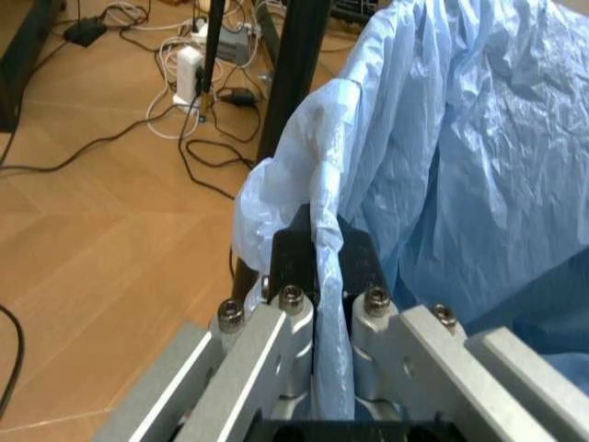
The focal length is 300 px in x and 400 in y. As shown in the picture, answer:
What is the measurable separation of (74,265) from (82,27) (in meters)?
0.980

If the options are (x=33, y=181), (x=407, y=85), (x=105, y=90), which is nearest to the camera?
(x=407, y=85)

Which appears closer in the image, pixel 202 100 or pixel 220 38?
pixel 202 100

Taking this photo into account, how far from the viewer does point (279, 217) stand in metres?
0.144

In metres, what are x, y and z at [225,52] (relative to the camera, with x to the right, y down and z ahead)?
(-0.325, -0.623, 1.427)

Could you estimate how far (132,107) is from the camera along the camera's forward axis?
42.51 inches

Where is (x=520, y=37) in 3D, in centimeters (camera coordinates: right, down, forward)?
(10.8, -6.7, 14.1)

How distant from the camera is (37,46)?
1061mm

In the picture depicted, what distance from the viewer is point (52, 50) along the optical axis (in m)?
1.144

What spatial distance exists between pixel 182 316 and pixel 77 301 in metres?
0.228

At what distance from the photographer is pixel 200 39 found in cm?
145.9

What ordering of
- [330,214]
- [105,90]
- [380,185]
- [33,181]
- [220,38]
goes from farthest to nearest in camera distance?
1. [220,38]
2. [105,90]
3. [33,181]
4. [380,185]
5. [330,214]

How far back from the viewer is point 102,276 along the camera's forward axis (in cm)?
70.6

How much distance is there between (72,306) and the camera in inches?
25.68

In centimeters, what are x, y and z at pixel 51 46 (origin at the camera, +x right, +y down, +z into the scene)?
(-94.5, -52.3, 115.2)

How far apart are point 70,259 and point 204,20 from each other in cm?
120.3

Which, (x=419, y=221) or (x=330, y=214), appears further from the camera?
(x=419, y=221)

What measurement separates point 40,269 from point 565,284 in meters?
0.898

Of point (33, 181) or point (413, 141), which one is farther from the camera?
point (33, 181)

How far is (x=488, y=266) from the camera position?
7.00 inches

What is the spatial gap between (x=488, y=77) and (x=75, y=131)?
3.720 ft

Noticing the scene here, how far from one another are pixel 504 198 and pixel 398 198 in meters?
0.057

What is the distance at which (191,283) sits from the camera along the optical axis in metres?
0.756
